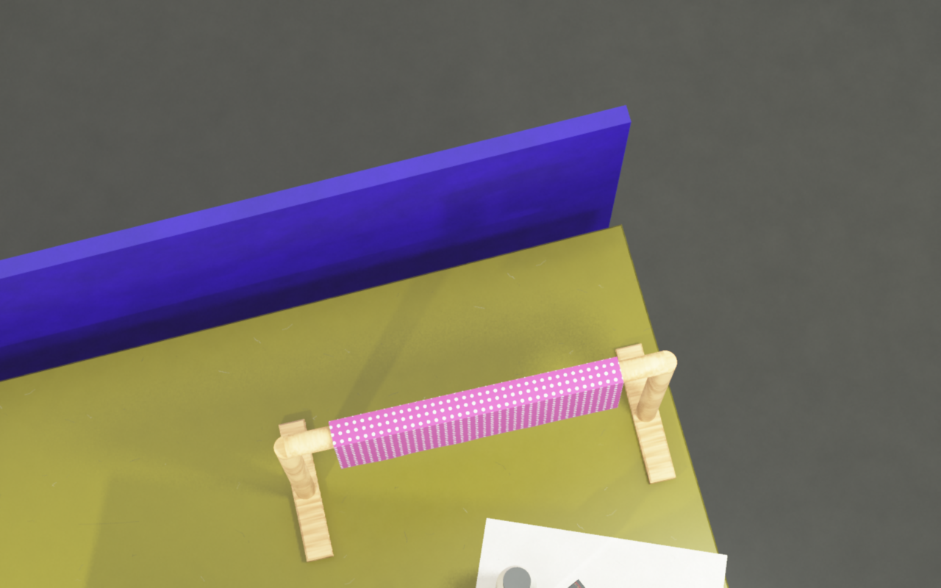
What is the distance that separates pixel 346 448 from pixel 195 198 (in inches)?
50.21

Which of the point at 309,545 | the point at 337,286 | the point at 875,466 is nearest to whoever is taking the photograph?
the point at 309,545

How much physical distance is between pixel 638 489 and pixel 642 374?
10.87 inches

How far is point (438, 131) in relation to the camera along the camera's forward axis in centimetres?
327.7

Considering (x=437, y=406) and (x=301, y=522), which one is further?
(x=301, y=522)

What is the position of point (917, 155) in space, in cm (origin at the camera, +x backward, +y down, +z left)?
(-326.3, -22.3, -72.1)

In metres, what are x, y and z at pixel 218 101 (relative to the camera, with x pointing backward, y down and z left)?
(-3.292, -0.312, 0.409)

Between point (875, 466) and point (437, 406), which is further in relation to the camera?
point (875, 466)

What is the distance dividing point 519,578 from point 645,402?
24.1 cm

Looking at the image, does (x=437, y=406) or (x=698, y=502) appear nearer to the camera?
(x=437, y=406)

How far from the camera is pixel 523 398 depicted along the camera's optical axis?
204.7 cm

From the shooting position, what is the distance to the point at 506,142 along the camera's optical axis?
219.0cm

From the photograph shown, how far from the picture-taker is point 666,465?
229.1cm

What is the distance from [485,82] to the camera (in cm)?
329.9

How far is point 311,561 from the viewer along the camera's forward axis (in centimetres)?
227.1

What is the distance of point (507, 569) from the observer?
2.174m

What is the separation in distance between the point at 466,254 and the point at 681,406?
752 mm

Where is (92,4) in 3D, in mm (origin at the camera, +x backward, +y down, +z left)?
(-3337, -477, 623)

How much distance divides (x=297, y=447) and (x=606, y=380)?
32.0cm

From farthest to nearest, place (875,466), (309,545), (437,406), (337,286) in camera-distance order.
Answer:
(875,466)
(337,286)
(309,545)
(437,406)

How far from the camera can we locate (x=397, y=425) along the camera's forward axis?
204.0 cm

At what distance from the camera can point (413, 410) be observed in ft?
6.704

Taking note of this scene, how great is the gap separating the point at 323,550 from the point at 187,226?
0.397 metres
